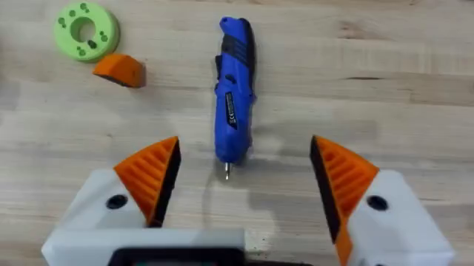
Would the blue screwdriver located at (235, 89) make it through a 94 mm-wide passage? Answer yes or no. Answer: yes
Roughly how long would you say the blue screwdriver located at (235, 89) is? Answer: 0.200 m
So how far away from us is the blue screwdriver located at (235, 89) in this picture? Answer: 0.364 m
